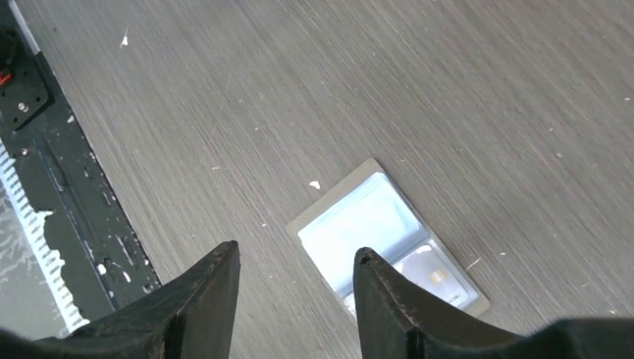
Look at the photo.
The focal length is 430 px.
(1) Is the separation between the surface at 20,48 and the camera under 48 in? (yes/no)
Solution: Yes
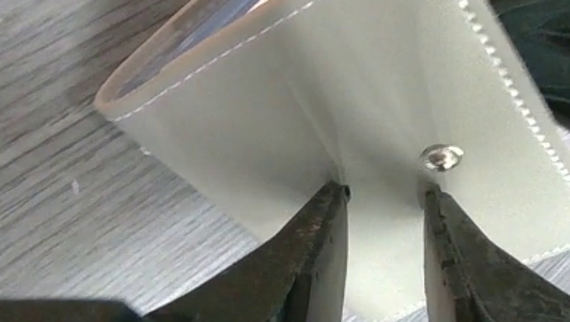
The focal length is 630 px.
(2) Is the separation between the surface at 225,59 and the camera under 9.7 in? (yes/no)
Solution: Yes
